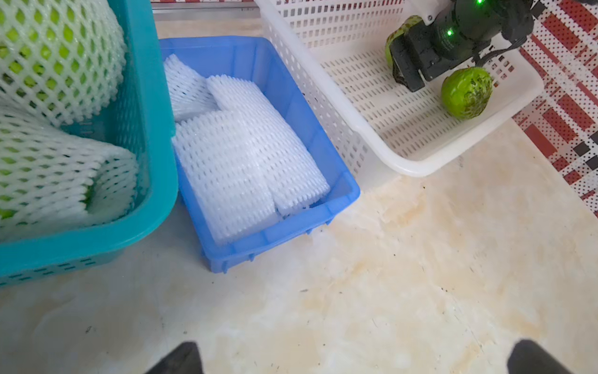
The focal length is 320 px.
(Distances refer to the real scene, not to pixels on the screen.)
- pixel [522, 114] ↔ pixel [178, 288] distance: 64.9 cm
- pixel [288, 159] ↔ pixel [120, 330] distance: 16.8 cm
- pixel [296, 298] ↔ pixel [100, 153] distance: 17.2 cm
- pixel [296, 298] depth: 28.2 cm
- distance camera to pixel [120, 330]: 24.6 cm
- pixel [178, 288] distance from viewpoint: 26.6 cm
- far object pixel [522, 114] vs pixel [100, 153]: Pixel [522, 114]
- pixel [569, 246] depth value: 39.8 cm
